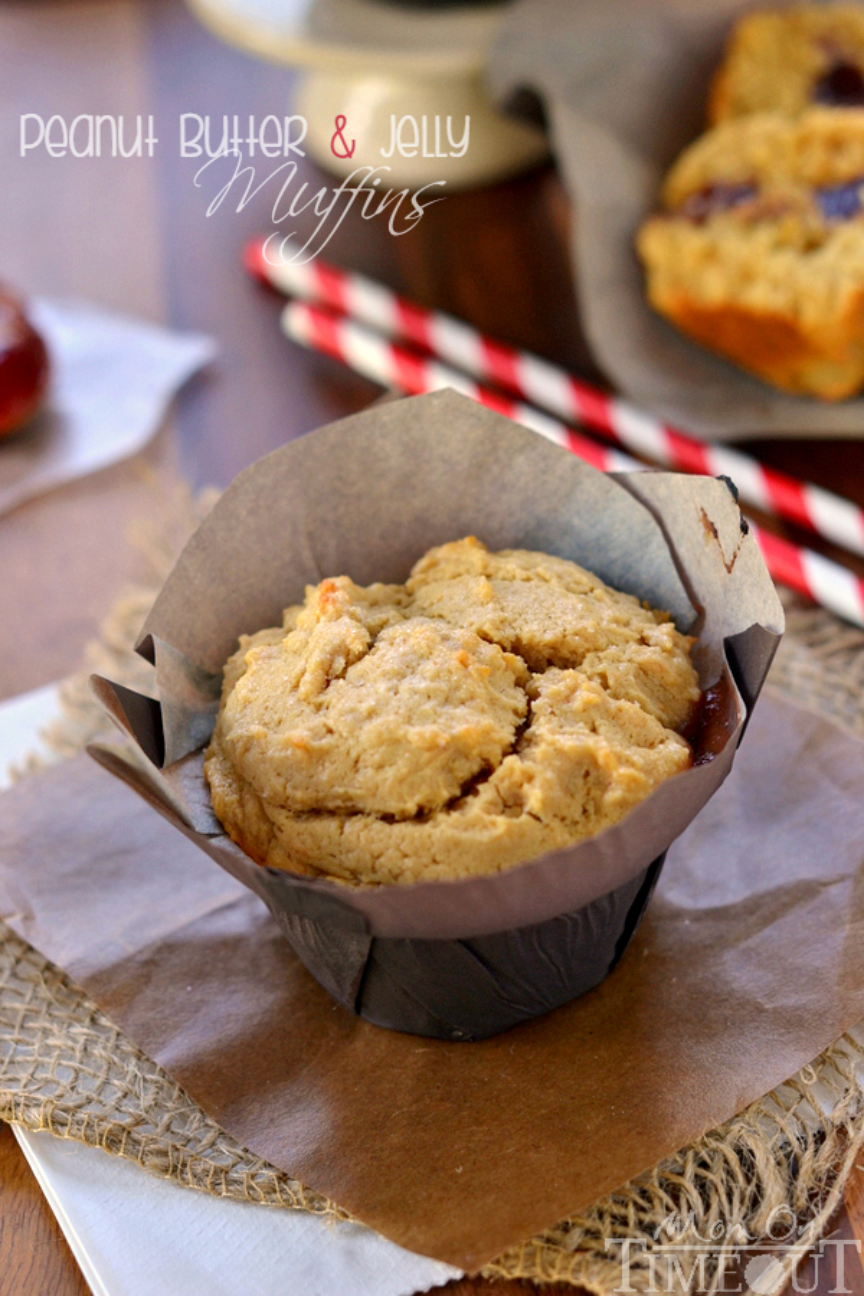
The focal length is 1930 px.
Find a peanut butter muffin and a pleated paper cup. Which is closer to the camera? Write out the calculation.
Peanut butter muffin: at (447, 719), depth ≈ 26.5 cm
Pleated paper cup: at (367, 542), depth ≈ 30.9 cm
Depths: 26.5 < 30.9
Closer to the camera: peanut butter muffin
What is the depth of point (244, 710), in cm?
27.9
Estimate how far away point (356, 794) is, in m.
0.26
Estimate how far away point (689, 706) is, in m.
0.28
